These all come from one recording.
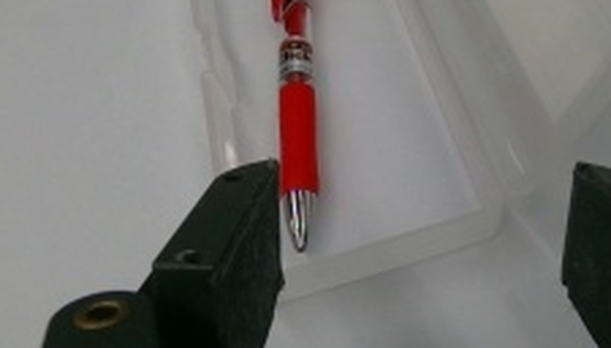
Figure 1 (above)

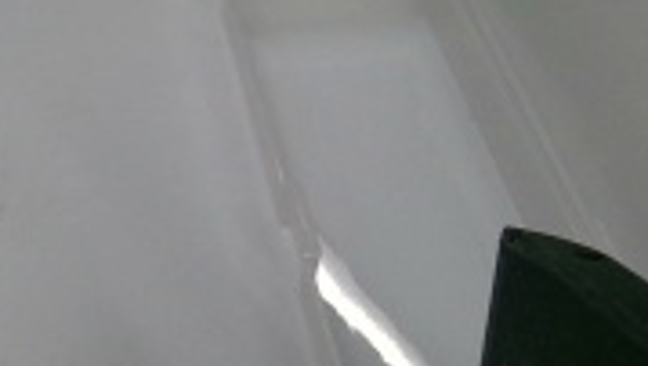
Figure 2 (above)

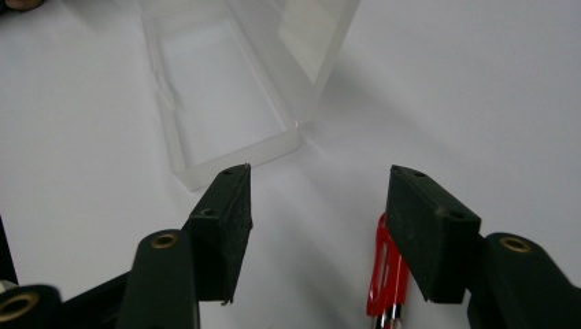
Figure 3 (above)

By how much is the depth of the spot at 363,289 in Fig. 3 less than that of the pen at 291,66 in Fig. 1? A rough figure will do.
6 cm
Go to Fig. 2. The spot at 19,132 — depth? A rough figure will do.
23 cm
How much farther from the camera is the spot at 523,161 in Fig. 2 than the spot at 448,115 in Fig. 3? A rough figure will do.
7 cm
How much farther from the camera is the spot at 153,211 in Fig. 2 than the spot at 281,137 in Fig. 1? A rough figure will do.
4 cm
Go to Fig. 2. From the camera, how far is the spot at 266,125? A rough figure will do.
24 cm
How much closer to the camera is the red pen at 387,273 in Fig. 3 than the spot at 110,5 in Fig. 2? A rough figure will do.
14 cm
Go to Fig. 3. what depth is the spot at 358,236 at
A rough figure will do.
14 cm
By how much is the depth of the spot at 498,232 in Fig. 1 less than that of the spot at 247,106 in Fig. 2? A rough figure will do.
9 cm
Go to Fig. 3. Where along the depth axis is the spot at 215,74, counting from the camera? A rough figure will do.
23 cm
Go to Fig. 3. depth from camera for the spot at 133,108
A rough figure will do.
22 cm
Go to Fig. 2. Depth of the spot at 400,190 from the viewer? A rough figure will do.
24 cm
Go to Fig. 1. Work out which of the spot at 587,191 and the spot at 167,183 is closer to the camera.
The spot at 587,191
